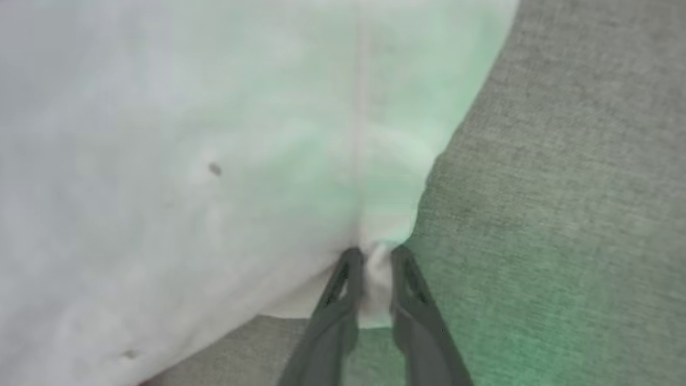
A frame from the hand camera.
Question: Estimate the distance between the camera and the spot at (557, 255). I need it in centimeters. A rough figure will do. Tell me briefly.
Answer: Approximately 9 centimeters.

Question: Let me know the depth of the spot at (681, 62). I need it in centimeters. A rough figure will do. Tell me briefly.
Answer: I'd estimate 8 centimeters.

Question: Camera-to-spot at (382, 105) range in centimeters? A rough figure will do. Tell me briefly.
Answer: Around 9 centimeters.

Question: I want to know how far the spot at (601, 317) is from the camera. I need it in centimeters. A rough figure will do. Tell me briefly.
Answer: Roughly 9 centimeters.

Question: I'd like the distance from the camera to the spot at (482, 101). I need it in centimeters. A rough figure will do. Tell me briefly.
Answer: It's about 9 centimeters away.

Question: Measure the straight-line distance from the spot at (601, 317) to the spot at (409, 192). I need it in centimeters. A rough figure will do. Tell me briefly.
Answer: 7 centimeters or so.

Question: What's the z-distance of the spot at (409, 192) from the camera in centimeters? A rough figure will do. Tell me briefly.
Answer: The camera is 9 centimeters from the spot at (409, 192).

